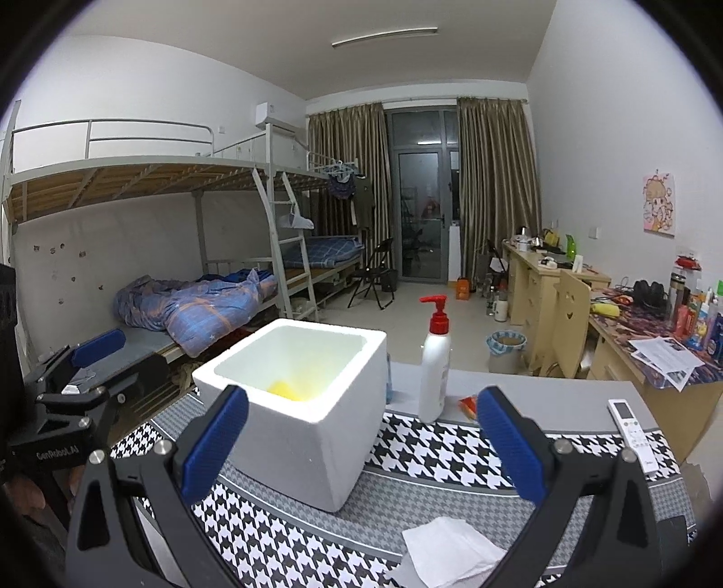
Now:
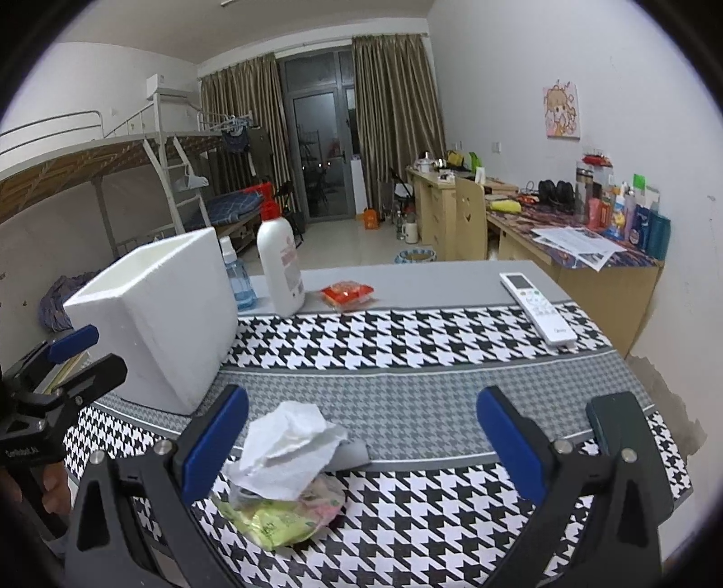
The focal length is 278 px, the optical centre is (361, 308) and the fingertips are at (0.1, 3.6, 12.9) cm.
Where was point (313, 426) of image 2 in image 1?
[493, 554]
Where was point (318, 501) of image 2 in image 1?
out of view
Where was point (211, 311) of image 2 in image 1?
[370, 418]
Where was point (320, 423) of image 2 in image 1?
[496, 551]
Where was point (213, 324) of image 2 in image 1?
[369, 430]
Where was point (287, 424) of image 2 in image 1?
[463, 547]
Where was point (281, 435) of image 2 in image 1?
[460, 557]
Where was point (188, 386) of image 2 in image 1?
[342, 491]
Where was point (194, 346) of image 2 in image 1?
[355, 453]
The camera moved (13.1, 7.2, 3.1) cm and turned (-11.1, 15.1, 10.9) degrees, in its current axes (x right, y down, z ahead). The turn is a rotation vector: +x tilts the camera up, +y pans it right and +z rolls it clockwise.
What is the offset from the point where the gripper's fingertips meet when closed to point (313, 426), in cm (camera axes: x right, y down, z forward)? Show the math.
Match in image 1: (493, 554)
Lens distortion: too large to triangulate
Depth by eye ≈ 17.0 cm
Right of the camera ≈ -3.2 cm
Down from the camera ≈ 7.8 cm
Offset = (right, down, depth) − fingertips = (-3.2, 7.8, 17.0) − (0.1, 3.6, 12.9) = (-3.3, 4.2, 4.1) cm
Between the fingers? no
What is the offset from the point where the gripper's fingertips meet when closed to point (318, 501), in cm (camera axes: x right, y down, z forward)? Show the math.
Match in image 1: out of view, so can't triangulate
Depth by eye ≈ 15.6 cm
Right of the camera ≈ -2.9 cm
Down from the camera ≈ 13.3 cm
Offset = (right, down, depth) − fingertips = (-2.9, 13.3, 15.6) − (0.1, 3.6, 12.9) = (-3.0, 9.7, 2.7) cm
Between the fingers? no
